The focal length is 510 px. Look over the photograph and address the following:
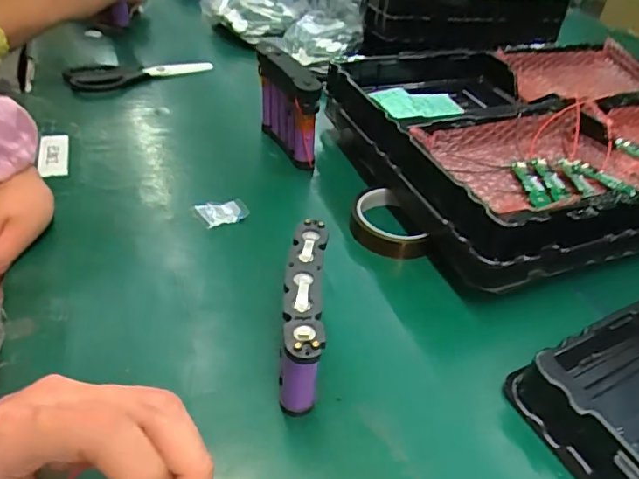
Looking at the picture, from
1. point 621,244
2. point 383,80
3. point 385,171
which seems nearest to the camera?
point 621,244

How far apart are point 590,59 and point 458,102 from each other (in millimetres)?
247

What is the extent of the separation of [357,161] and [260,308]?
258 mm

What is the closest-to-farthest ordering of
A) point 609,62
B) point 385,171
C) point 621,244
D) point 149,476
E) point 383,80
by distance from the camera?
point 149,476 → point 621,244 → point 385,171 → point 383,80 → point 609,62

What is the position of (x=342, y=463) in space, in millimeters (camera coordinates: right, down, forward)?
(15, 140, 315)

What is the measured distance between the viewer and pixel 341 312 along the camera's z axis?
418 mm

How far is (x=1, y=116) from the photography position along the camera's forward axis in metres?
0.43

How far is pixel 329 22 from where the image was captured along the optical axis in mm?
859

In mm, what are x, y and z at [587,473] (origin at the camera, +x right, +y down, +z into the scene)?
(175, 152, 316)

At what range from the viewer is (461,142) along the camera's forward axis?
0.52m

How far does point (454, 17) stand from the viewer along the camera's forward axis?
708 mm

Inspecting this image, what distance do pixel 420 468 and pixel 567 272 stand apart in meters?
0.24

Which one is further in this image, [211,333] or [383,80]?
[383,80]

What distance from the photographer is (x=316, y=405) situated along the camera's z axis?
0.34 meters

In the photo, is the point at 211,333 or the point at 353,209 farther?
the point at 353,209

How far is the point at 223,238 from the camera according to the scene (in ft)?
1.60

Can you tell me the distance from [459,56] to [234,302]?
1.452 feet

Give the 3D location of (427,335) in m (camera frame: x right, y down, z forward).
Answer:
(0.089, 0.079, 0.410)

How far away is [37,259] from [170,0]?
1008 mm

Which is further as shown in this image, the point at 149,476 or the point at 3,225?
the point at 3,225

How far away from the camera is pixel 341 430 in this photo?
0.33 meters

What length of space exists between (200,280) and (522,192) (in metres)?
0.31

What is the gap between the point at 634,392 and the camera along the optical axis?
0.37 meters
